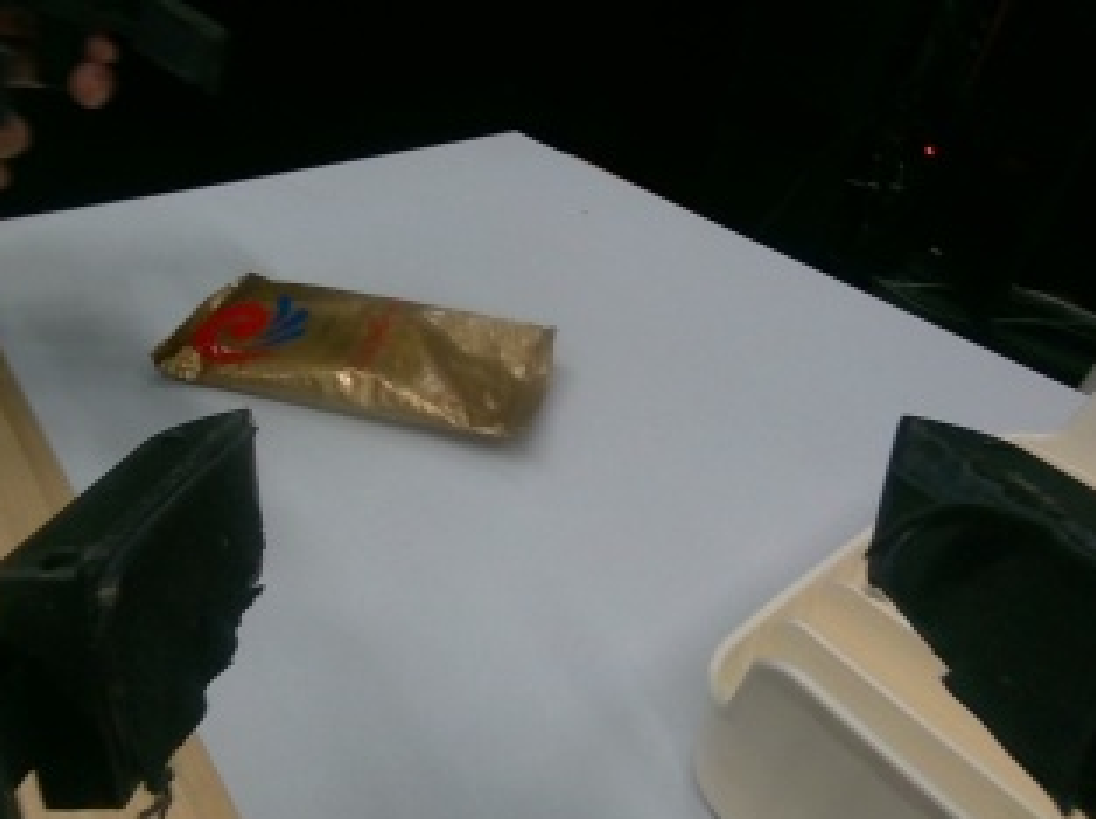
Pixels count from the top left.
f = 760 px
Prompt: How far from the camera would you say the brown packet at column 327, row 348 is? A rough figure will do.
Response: 0.39m.

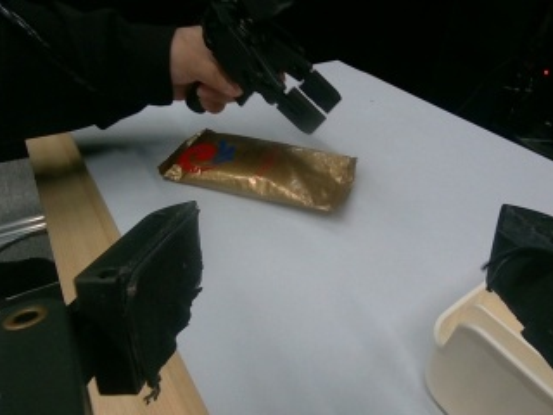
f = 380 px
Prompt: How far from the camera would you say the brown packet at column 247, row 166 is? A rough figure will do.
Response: 0.39m.

